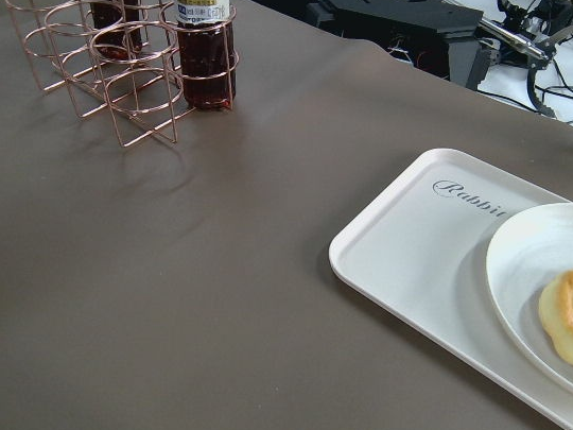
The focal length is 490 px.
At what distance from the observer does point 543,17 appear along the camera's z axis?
85.4cm

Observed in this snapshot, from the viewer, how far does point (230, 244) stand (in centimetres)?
46.1

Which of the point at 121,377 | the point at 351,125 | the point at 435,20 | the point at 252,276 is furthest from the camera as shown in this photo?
the point at 435,20

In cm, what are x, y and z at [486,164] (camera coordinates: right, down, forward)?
(21.2, -5.4, 52.7)

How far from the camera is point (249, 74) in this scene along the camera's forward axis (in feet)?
2.19

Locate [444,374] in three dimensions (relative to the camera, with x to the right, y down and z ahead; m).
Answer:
(0.120, 0.121, 0.379)

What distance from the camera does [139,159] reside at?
543 mm

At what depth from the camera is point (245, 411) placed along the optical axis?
356mm

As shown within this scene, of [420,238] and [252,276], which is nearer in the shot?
[252,276]

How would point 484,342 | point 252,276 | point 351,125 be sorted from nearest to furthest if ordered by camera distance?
point 484,342 < point 252,276 < point 351,125

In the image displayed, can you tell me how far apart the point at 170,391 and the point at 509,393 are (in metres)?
0.25

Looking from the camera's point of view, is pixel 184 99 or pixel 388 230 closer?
pixel 388 230

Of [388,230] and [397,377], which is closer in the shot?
[397,377]

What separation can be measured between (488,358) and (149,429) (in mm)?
260

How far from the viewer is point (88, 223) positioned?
1.565ft

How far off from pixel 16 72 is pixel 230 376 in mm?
543

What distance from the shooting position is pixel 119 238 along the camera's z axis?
0.47 metres

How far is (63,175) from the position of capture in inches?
20.59

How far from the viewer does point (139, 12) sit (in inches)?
26.40

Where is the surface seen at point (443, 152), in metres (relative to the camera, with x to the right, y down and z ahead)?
(0.172, -0.069, 0.543)

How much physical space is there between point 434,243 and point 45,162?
421 mm

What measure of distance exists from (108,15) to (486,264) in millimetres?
549

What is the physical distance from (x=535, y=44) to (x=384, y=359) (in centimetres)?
68.0
